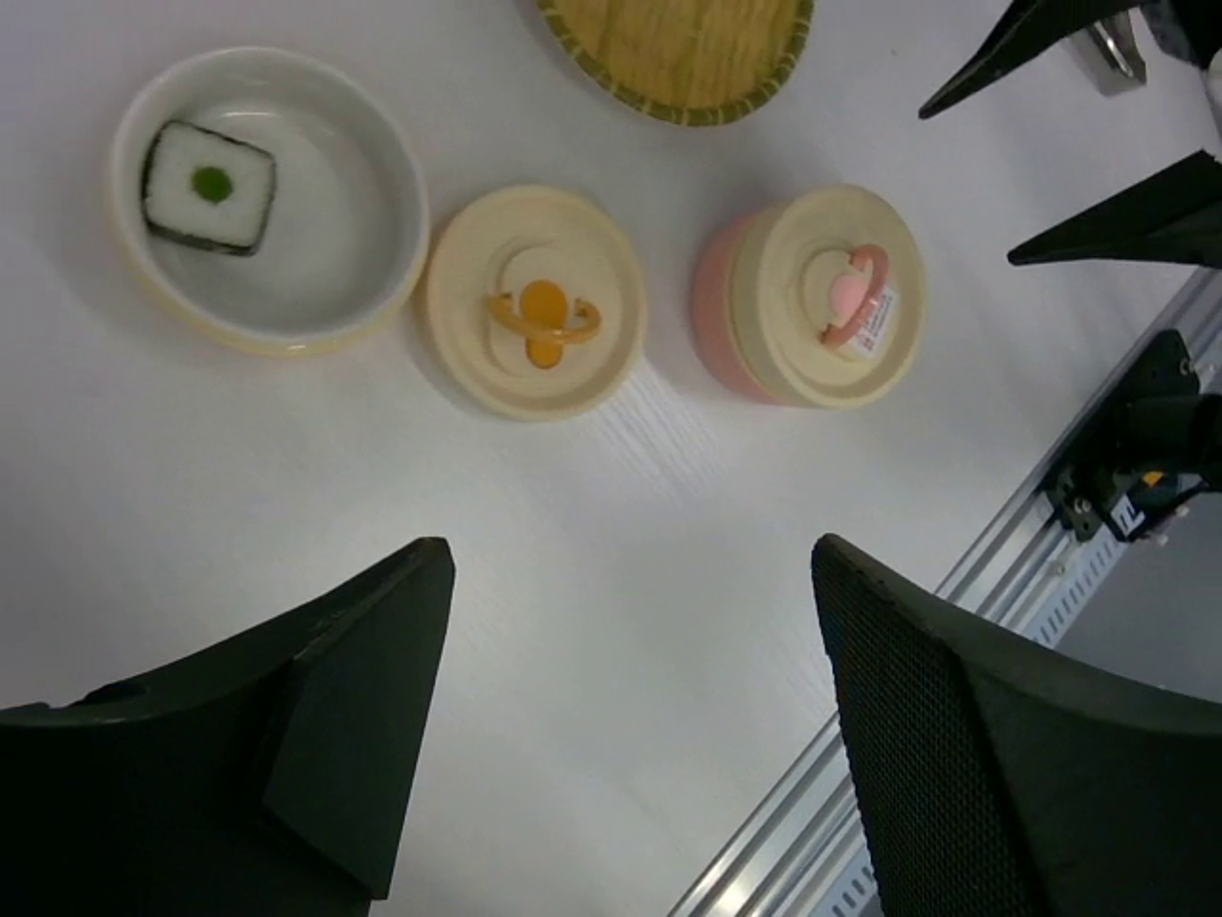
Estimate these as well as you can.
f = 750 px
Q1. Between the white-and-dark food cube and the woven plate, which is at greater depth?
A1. the woven plate

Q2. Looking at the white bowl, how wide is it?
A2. 11.1 cm

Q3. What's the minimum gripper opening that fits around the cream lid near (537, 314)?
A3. 11.4 cm

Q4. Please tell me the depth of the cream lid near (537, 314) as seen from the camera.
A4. 36.3 cm

